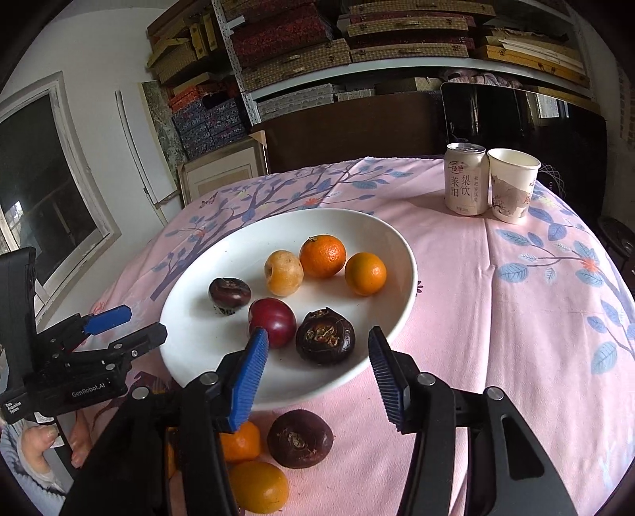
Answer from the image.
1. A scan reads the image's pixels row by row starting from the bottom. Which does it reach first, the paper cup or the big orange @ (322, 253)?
the big orange
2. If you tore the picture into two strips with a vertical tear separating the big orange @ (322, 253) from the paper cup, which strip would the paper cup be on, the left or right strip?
right
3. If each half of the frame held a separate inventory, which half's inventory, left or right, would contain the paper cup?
right
